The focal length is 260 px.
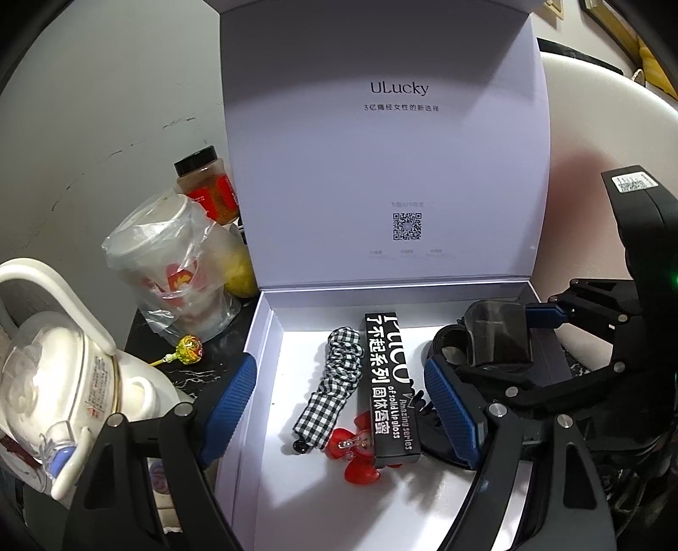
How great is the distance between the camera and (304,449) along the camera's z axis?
14.1cm

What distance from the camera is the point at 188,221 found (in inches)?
7.00

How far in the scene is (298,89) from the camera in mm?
121

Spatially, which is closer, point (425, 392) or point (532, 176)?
point (532, 176)

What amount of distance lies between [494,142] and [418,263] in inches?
4.00

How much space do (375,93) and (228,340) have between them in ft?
0.802

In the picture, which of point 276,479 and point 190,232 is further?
point 190,232

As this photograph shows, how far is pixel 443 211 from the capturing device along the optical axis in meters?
0.154

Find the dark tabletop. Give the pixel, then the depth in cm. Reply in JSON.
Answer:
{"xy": [204, 373], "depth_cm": 21.6}

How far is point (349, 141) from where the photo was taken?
13.7 centimetres

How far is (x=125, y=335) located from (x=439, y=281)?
0.708 m

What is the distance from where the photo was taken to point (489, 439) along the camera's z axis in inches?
2.44

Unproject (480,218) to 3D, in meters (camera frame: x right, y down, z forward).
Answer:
(0.097, -0.046, 0.154)

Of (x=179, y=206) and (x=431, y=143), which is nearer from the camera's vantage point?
(x=431, y=143)

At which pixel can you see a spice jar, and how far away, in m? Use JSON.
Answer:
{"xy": [208, 187], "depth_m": 0.284}

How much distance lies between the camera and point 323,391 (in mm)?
161

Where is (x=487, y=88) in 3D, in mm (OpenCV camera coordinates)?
(94, -125, 107)

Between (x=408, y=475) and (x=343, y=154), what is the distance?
0.702 feet

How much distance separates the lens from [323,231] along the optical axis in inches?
6.65
